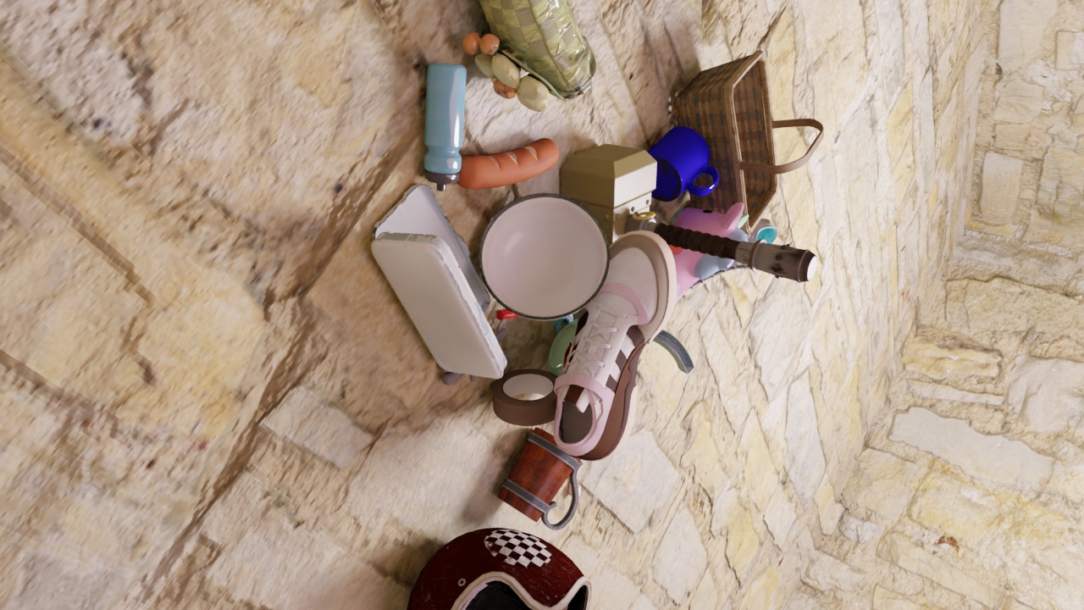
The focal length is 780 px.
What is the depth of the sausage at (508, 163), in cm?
90.2
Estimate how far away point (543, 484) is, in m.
1.060
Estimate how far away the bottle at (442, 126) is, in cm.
80.9
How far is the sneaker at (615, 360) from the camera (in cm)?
93.2
